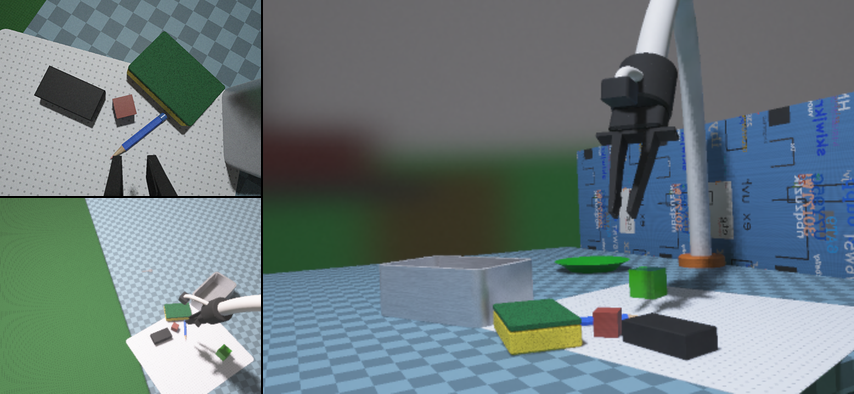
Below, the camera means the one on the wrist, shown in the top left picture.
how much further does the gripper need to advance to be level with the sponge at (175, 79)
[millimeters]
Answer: About 121 millimeters, forward only.
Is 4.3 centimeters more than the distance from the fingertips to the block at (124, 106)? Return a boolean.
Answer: False
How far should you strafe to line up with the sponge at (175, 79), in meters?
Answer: About 0.062 meters to the right, I think.
